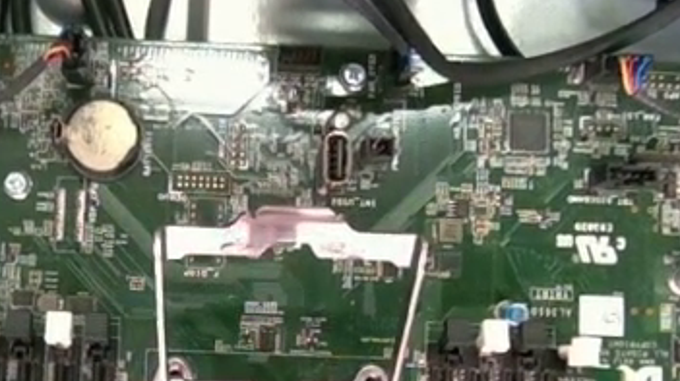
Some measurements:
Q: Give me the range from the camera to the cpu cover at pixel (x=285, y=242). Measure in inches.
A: around 8.5 inches
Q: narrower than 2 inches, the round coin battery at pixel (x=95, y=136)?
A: yes
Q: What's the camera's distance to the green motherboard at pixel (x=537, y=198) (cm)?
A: around 22.2 centimetres
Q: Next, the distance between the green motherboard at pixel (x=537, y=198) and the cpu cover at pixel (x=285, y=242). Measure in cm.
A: around 7.5 centimetres
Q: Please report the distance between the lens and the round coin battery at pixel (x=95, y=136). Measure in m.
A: around 0.213 metres
